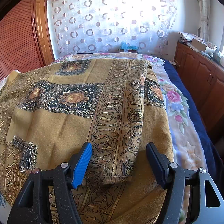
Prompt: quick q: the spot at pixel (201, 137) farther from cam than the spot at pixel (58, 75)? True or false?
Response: true

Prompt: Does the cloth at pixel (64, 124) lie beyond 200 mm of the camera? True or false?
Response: false

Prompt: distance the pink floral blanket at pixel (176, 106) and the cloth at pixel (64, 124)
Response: approx. 601 mm

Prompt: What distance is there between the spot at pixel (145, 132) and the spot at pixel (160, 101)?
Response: approx. 65 mm

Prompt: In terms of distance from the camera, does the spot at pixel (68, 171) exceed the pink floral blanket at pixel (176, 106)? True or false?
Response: false

